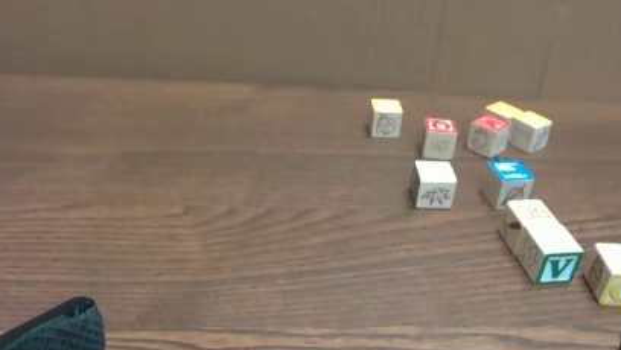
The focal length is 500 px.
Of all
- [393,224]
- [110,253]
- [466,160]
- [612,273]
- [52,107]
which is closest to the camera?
[612,273]

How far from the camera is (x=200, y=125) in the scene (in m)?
0.51

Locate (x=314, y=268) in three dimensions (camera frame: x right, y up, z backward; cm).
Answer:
(0.3, -6.4, -34.2)

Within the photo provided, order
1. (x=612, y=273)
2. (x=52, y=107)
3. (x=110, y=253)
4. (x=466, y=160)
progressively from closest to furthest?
(x=612, y=273) → (x=110, y=253) → (x=466, y=160) → (x=52, y=107)

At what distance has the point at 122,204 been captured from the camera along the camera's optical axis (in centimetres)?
39.8

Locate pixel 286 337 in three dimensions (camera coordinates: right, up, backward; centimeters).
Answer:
(-1.3, -9.4, -29.5)

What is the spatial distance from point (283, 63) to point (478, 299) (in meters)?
0.38

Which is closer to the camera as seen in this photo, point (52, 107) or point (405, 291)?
point (405, 291)

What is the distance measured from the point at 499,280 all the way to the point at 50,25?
0.55 m

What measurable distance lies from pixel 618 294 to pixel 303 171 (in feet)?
0.86

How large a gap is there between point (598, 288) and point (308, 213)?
0.705 feet

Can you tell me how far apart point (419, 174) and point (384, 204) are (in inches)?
1.51

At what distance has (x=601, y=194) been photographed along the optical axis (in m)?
0.43

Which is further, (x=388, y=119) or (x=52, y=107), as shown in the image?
(x=52, y=107)

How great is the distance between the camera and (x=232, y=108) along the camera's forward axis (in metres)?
0.55

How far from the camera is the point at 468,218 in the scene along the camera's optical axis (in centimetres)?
39.2

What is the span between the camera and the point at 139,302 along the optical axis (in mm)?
317

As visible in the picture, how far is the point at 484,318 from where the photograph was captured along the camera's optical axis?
0.31m

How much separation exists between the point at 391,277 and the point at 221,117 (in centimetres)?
27.7

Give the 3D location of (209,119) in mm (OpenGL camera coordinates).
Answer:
(-104, 59, -526)

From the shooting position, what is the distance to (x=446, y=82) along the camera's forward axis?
0.61 meters

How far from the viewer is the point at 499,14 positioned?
0.56m

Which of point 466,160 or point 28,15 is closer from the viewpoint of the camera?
point 466,160
